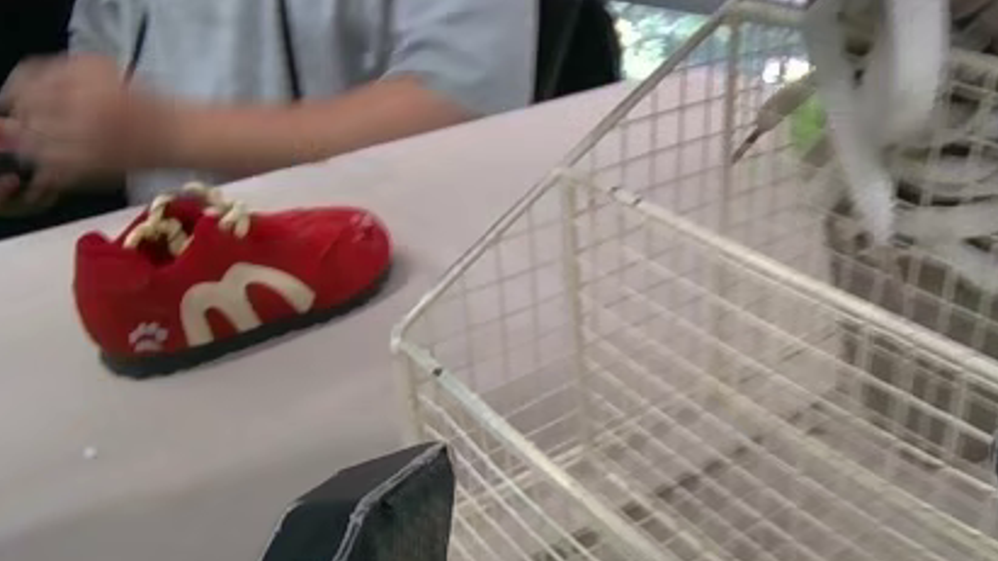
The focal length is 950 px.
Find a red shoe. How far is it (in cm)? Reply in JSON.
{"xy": [207, 278], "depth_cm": 44.4}
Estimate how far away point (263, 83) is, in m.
0.86
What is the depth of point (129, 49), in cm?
91.4
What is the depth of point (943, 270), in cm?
28.5
